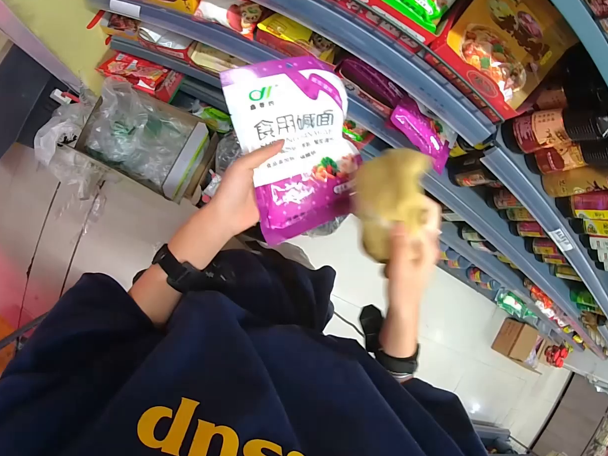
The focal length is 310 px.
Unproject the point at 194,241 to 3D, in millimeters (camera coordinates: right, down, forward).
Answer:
(-119, 14, 320)

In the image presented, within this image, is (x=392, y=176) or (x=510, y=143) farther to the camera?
(x=510, y=143)

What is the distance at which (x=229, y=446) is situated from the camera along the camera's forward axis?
0.161 meters

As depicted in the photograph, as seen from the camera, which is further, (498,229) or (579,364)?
(579,364)

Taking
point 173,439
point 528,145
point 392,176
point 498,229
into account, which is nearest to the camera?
point 173,439

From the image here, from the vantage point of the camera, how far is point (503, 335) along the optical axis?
168.1cm

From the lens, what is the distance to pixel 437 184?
2.326 feet

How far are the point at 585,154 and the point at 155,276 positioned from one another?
0.625 m

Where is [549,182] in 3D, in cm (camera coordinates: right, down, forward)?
(45.8, -9.5, 43.5)

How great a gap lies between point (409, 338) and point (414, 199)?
16.1 centimetres

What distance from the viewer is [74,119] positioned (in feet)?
2.865

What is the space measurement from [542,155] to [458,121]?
168mm

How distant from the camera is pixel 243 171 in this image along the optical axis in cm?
32.0

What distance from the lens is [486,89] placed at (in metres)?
0.345

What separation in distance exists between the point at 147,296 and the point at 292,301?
20.8 cm

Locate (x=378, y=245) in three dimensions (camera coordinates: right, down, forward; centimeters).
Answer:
(7.0, 1.6, 28.5)

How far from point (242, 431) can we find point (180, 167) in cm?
74.3

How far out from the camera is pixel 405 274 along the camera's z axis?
0.940 ft

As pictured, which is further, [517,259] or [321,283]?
[517,259]

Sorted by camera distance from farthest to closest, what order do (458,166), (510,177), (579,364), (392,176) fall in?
(579,364), (458,166), (510,177), (392,176)

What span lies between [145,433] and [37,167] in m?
1.511

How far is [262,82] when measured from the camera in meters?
0.324

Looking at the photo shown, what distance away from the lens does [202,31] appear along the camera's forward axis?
1.694 ft
